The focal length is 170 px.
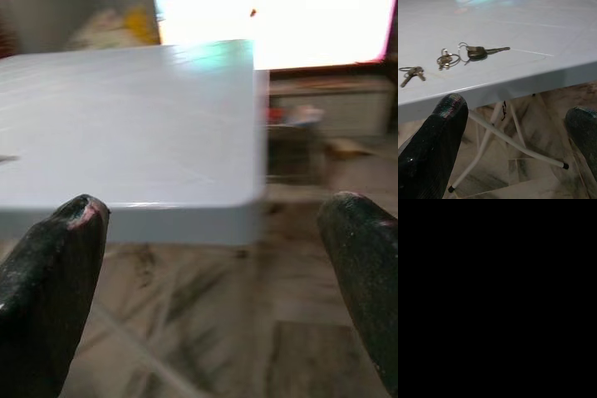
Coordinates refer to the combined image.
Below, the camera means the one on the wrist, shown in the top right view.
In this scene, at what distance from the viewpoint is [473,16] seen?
48.1 centimetres

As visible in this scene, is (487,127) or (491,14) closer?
(491,14)

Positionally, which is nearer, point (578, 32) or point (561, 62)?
point (561, 62)

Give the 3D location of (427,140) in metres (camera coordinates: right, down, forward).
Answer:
(-0.025, 0.015, 0.062)

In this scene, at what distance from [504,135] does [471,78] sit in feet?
1.521

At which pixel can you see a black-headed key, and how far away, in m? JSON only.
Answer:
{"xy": [477, 52], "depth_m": 0.301}

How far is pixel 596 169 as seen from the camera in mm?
73

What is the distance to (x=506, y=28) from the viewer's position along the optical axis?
38.0cm

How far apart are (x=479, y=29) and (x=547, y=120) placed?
2.503ft

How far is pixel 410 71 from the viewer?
0.310m

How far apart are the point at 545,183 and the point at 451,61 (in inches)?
30.22

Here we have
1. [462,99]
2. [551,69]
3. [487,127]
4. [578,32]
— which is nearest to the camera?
[462,99]

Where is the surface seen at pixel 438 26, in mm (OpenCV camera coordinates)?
(-163, -203, 471)

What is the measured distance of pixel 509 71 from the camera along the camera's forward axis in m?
0.265

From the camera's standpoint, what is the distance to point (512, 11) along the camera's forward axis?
18.12 inches

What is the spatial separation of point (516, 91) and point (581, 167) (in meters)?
0.772

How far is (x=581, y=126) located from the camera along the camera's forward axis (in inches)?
3.34

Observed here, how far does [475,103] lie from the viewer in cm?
26.9
